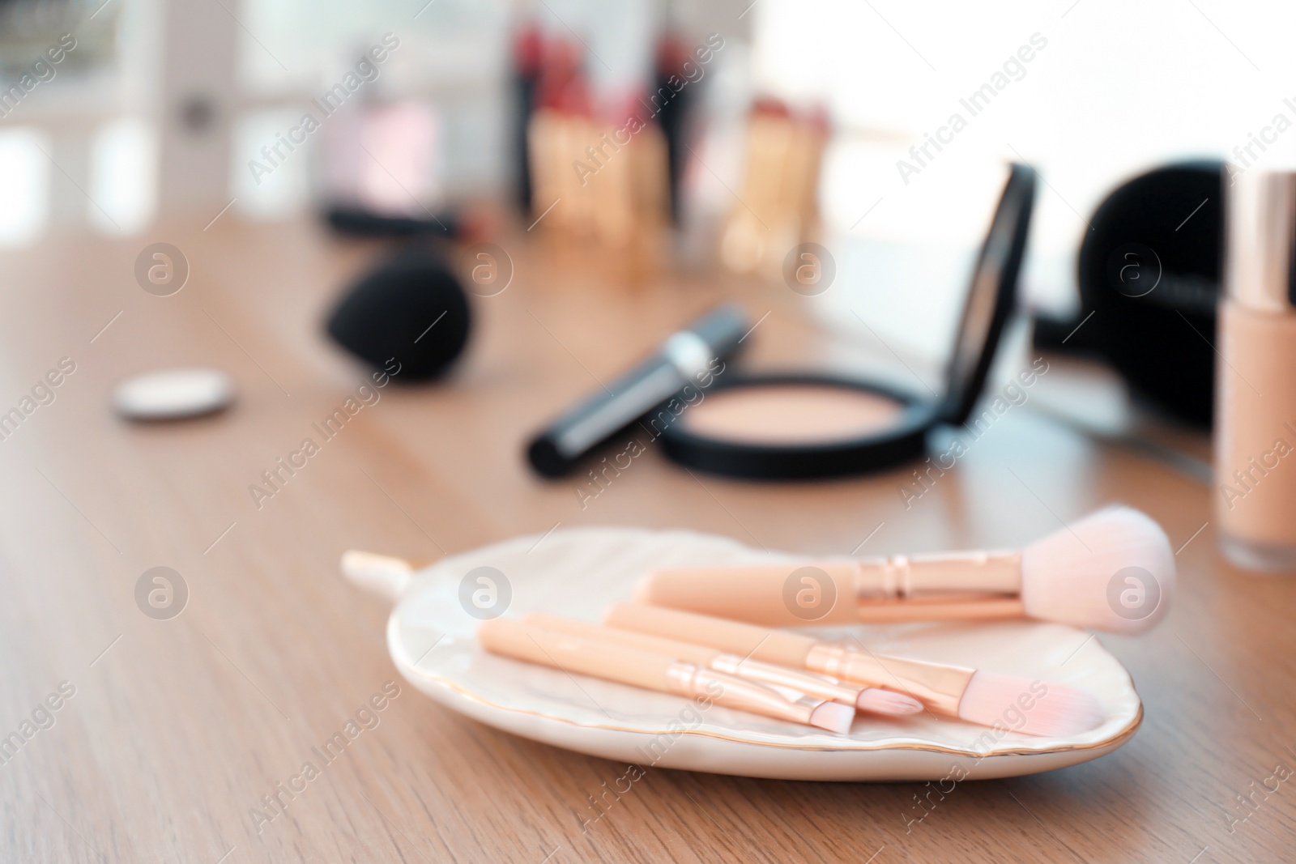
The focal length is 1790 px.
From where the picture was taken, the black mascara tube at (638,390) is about 24in away.
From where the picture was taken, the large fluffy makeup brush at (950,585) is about 17in away.
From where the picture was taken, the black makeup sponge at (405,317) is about 26in away.
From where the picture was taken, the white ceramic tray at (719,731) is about 15in away.
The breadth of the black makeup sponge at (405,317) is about 2in.
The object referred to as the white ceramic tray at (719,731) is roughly 7in long.
